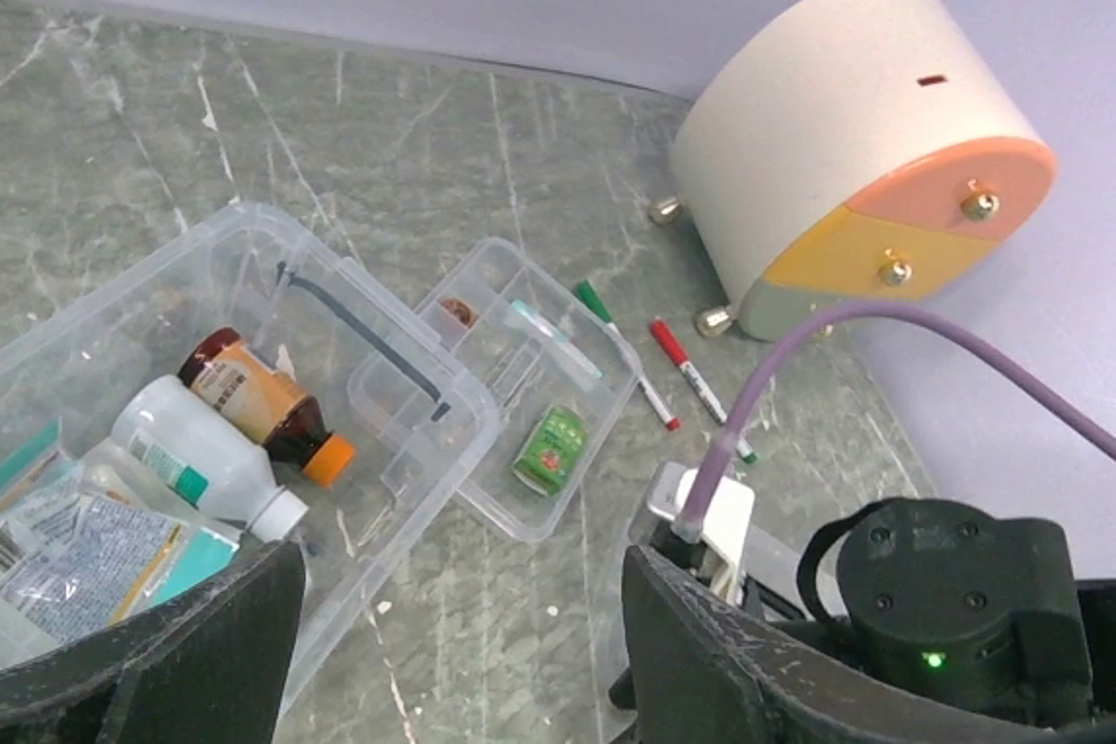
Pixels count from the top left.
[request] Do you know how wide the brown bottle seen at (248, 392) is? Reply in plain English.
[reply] roughly 4 centimetres
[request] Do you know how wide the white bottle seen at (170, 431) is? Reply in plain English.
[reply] roughly 4 centimetres
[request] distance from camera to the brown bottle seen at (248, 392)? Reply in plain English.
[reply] Maybe 40 centimetres.
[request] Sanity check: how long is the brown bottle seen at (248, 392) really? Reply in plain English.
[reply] It's about 10 centimetres long.
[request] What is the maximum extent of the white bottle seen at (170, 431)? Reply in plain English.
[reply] Somewhere around 10 centimetres.
